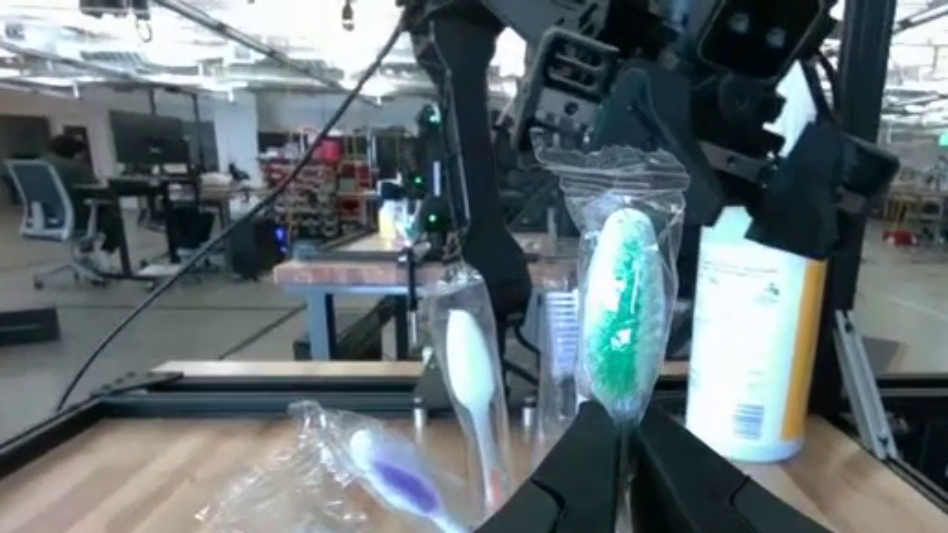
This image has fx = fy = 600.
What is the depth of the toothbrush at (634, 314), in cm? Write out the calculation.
True size ~ 1.5 cm
Opposite edges: (583, 311), (665, 316)
Size in pixels = sqrt((665 - 583)**2 + (316 - 311)**2) = 82 px
Depth = focal length * true size / size in pixels = 600 * 1.5 / 82 = 11.0 cm
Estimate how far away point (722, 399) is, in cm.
51.5
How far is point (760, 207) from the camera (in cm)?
28.9
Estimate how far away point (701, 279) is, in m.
0.520
